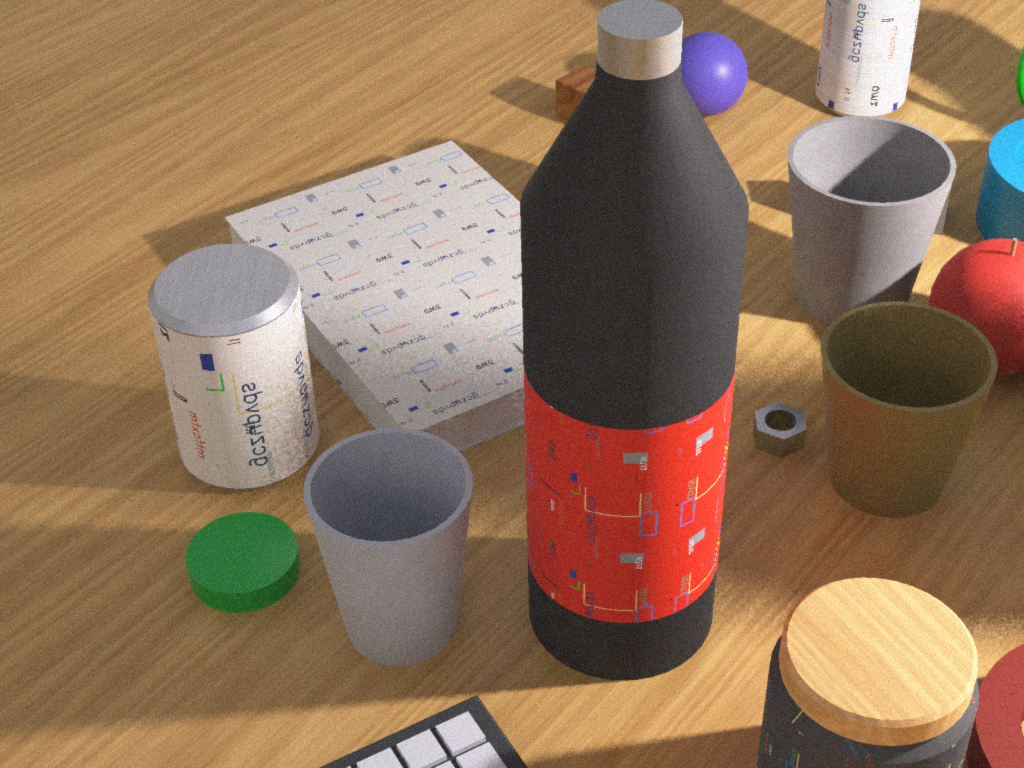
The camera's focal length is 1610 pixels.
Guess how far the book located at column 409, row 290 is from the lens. 36.2 inches
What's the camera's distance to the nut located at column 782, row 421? 33.8 inches
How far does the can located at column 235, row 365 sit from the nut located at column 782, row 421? 11.5 inches
